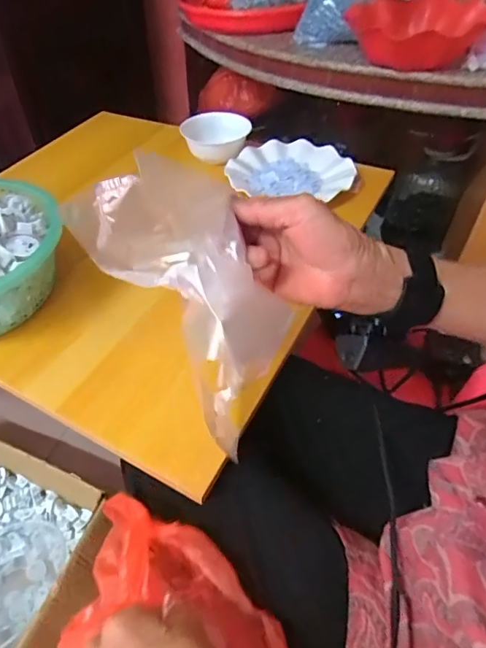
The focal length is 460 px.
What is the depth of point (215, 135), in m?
0.741
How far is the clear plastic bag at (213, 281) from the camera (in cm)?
34.2
